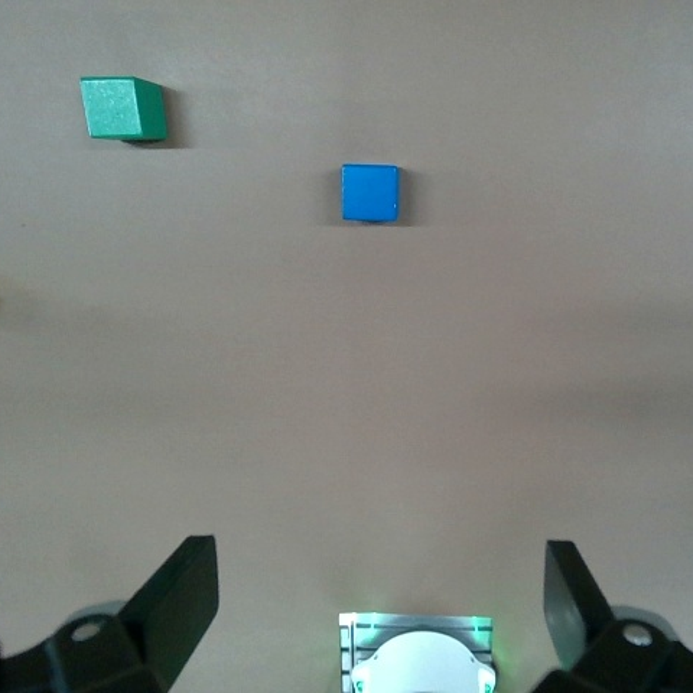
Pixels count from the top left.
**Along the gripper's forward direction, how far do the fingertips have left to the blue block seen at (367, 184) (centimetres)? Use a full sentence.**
Depth-wise, along the approach, the blue block seen at (367, 184) lies in front of the fingers by 36.8 centimetres.

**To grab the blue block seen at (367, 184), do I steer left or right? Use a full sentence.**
In this image, the blue block seen at (367, 184) sits on the gripper's left.

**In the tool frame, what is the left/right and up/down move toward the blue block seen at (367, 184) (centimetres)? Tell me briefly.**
Move the gripper 3.7 centimetres left and 16.9 centimetres up.

